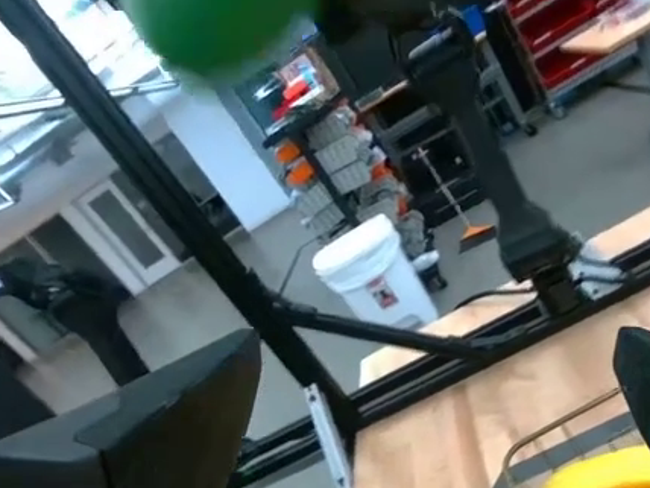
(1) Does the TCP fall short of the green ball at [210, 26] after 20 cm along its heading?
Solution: no
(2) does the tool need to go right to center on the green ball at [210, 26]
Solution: no
